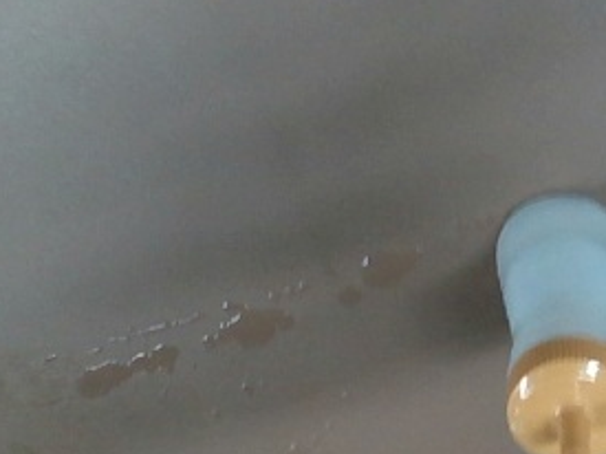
What depth does the camera see pixel (x=529, y=228) at? Report lengths in cm. A rough figure will do. Digits only.
45
How far from the camera would you say the sauce bottle @ (x=567, y=329) is? Report lengths in cm. A rough figure will do. Digits only.
35
Find the distance between pixel (x=430, y=388) and the camera. Report lengths in cm. A rough figure will do. Digits only.
53
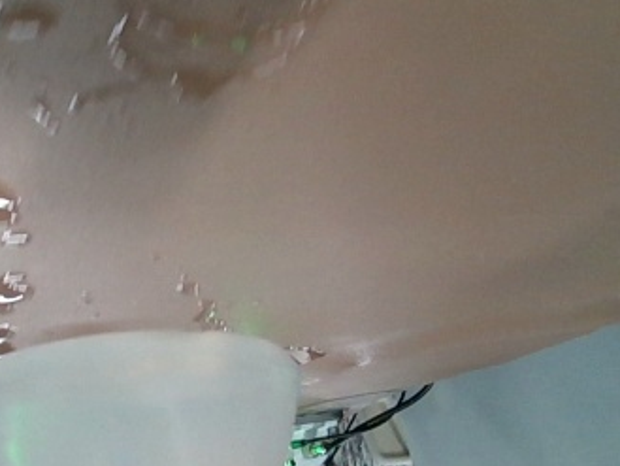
What depth does the camera see pixel (x=57, y=361) at? Report lengths in cm. A rough figure will do. Digits only.
12
How far from the camera would you say pixel (x=543, y=404) is? Report lengths in cm. A rough figure will do. Digits only.
180
Find the distance between pixel (x=178, y=61) and the camera. Report lengths in cm. A rough figure will do. Digits only.
20
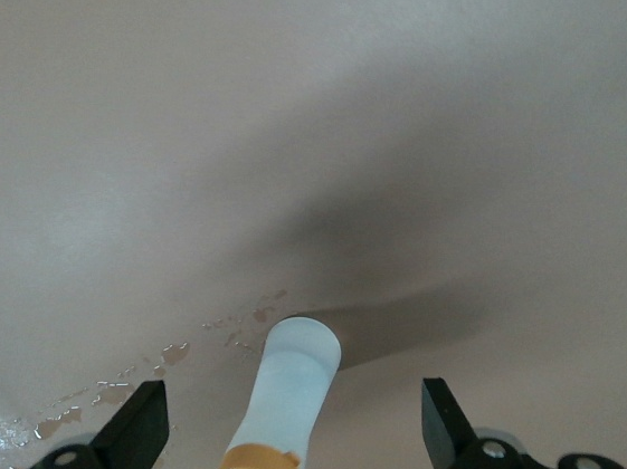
What depth does the camera see the sauce @ (x=295, y=377) at? Report lengths in cm. A rough figure will do. Digits only.
33
How far from the camera would you say pixel (x=392, y=39) is? Report lengths in cm. A rough figure will do. Digits only.
30
Find the distance between pixel (x=617, y=32) and the camera. Report lengths in cm. A rough figure will do. Digits only.
28
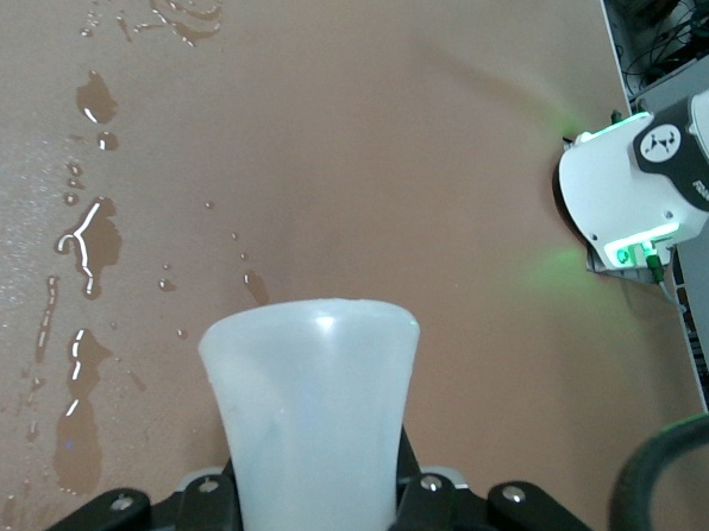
What depth does the camera see the sauce @ (x=79, y=446) at? Report lengths in cm. A rough figure will do. Digits only.
24
How far from the camera would you say pixel (x=257, y=340) is? Report lengths in cm. A rough figure will do. Digits only.
13
Find the distance between pixel (x=110, y=504) and the camera. Report lengths in cm. A rough figure will do. Digits only.
11
